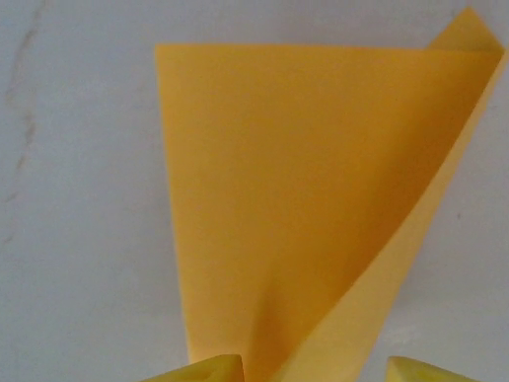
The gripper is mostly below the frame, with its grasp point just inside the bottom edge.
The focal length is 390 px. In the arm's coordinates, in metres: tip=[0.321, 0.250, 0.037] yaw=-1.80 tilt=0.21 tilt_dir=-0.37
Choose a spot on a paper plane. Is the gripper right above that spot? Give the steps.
Paper plane: pixel (303, 197)
Spot straight below the gripper: (314, 346)
Offset right in the image ≈ -0.003 m
Offset up in the image ≈ 0.040 m
Image right, in the arm's axes = (cos(yaw), sin(yaw)) = (cos(-1.80), sin(-1.80)) = (-0.227, -0.974)
Image up, in the arm's axes = (-sin(yaw), cos(yaw)) = (0.974, -0.227)
Move = offset right × image right + offset up × image up = -0.003 × (-0.227, -0.974) + 0.040 × (0.974, -0.227) = (0.040, -0.006) m
Target = tip + move = (0.321, 0.250) + (0.040, -0.006) = (0.361, 0.244) m
Length of the move = √(0.040² + (-0.006)²) = 0.040 m
Lined up (within 0.02 m)? 0.040 ≥ 0.02, so no
